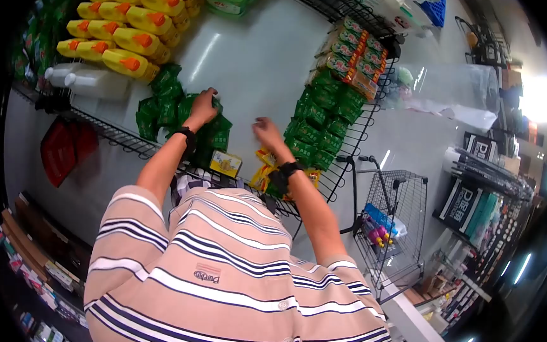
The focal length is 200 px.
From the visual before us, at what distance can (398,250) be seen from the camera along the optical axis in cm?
118.0

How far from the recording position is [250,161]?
0.887 meters

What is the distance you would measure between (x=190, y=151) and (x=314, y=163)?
0.448 meters

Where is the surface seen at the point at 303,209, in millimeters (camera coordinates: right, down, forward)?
(70, 88, 440)

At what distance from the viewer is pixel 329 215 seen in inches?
15.45

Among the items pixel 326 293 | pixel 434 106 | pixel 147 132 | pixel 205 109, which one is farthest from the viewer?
pixel 434 106

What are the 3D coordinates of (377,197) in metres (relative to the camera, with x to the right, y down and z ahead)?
(0.708, 0.179, 1.182)

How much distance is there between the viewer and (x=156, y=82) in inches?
19.78

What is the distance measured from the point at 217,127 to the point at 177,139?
0.244 meters

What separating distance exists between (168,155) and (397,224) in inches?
63.87

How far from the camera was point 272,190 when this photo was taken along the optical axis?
77.5 cm

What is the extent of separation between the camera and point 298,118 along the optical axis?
65.7 centimetres

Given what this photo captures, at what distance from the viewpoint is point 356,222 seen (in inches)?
50.47

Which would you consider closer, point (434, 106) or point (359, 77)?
point (359, 77)

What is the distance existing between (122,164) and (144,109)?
0.872m

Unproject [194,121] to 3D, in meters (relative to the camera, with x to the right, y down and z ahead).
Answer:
(-0.203, -0.128, 0.463)

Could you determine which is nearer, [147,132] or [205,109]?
[205,109]

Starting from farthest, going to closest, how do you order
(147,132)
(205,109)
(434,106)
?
(434,106)
(147,132)
(205,109)

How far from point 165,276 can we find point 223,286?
6.1 centimetres

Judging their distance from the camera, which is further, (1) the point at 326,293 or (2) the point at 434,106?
(2) the point at 434,106

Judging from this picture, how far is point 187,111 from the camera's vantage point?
0.570 metres

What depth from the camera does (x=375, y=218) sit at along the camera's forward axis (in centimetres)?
109.7

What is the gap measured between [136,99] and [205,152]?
0.322m
